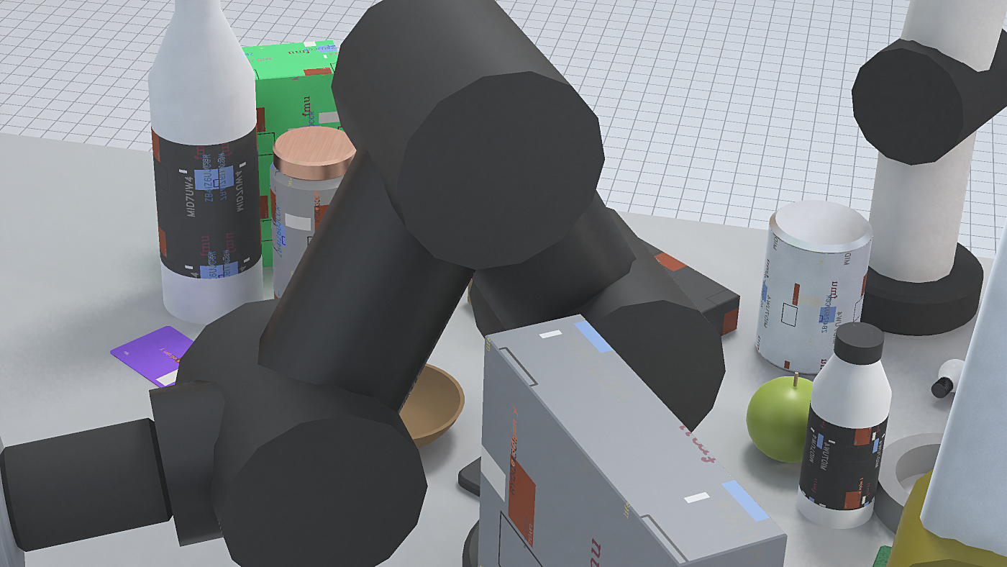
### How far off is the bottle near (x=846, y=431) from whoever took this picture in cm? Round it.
Around 120 centimeters

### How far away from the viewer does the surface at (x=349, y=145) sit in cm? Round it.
Around 136 centimeters

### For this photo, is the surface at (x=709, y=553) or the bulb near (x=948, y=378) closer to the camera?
The surface at (x=709, y=553)

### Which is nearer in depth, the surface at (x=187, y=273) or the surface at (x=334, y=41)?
The surface at (x=187, y=273)

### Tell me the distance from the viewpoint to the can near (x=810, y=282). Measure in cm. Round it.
Around 135 centimeters

